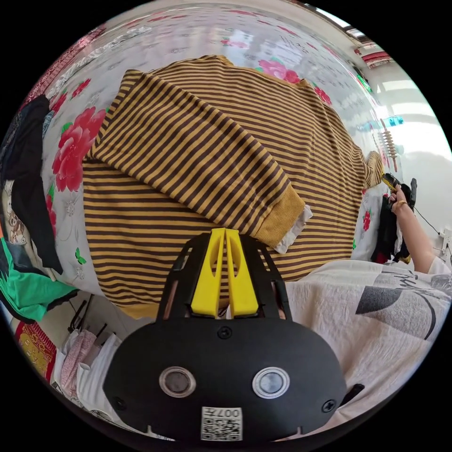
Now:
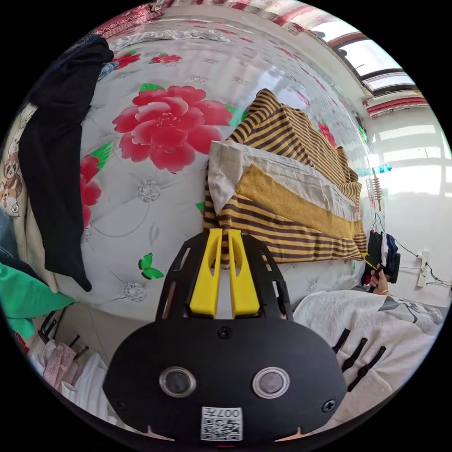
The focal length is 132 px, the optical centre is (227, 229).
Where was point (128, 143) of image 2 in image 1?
[58, 180]
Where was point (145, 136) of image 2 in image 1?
[64, 171]
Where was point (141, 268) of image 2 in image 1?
[77, 257]
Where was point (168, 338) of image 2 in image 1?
on the gripper
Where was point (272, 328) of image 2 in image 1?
on the gripper
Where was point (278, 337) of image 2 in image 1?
on the gripper
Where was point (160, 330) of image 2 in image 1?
on the gripper
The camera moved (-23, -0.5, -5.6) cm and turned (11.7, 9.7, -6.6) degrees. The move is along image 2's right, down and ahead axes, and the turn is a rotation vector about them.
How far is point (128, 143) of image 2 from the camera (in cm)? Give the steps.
Match in image 1: (58, 180)
Lens distortion: too large to triangulate
Depth ≈ 13.6 cm
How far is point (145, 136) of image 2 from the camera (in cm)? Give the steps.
Match in image 1: (64, 171)
Lens distortion: too large to triangulate
Depth ≈ 14.4 cm
